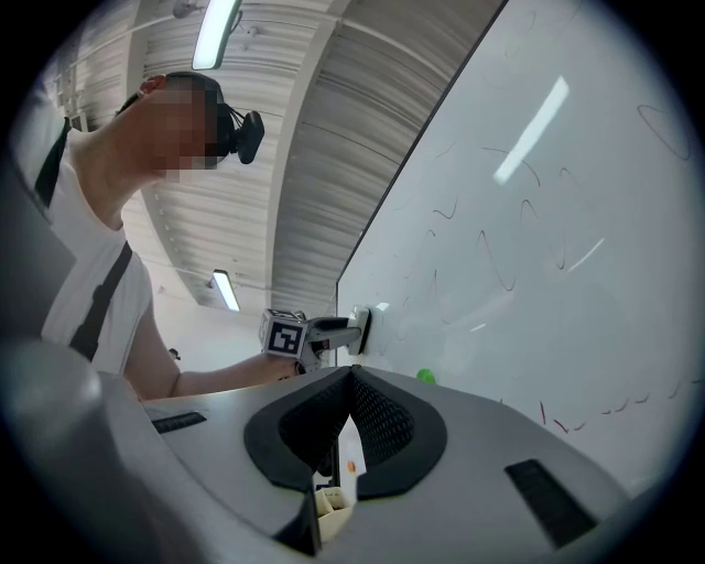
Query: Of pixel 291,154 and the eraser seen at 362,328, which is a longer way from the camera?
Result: pixel 291,154
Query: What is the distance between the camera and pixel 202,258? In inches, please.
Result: 86.0 inches
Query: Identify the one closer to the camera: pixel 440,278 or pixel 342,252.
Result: pixel 440,278
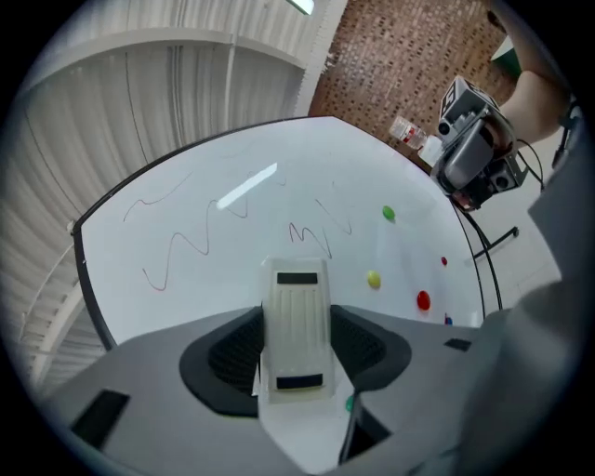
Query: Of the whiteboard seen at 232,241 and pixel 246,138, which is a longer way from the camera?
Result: pixel 246,138
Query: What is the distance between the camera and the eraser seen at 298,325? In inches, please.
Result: 3.9 inches
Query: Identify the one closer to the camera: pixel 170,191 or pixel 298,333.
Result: pixel 298,333
